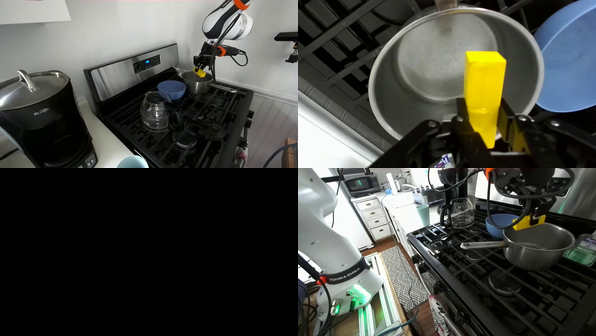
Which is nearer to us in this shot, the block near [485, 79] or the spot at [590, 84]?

The block near [485, 79]

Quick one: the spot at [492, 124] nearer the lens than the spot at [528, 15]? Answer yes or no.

Yes

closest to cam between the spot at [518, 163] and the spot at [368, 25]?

The spot at [518, 163]

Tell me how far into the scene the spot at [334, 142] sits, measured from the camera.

Approx. 14.8 inches

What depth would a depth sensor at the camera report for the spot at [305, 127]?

Approx. 13.4 inches

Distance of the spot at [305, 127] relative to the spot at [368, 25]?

Approx. 8.8 inches

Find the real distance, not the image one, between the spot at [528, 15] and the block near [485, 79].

Approx. 7.3 inches

